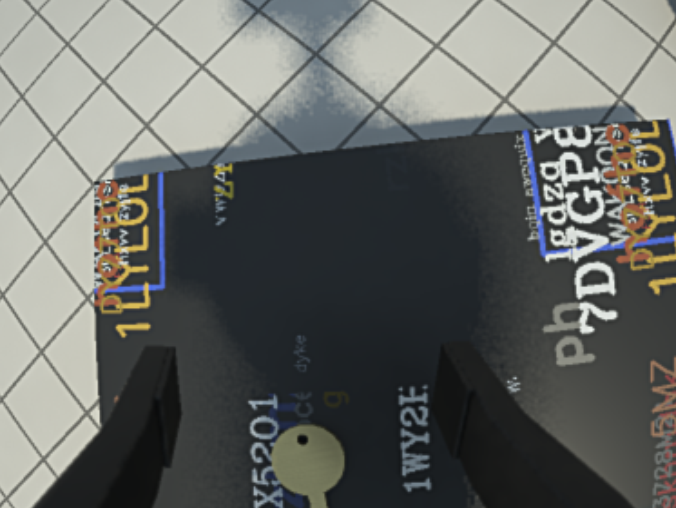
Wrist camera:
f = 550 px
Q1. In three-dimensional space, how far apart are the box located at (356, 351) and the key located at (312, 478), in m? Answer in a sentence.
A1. The key located at (312, 478) lies at a distance from the box located at (356, 351) of about 0.046 meters.

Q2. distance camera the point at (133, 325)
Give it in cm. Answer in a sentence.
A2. Measured from the camera, the point at (133, 325) is 19.6 centimeters away.

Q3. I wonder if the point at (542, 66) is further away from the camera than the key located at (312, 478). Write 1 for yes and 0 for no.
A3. 1

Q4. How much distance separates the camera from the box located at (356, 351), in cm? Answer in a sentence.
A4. From where the picture was taken, the box located at (356, 351) is about 18.5 centimeters away.

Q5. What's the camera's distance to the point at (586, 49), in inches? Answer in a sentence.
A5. The point at (586, 49) has a depth from the camera of 8.4 inches.

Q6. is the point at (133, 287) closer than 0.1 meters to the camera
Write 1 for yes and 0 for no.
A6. 0

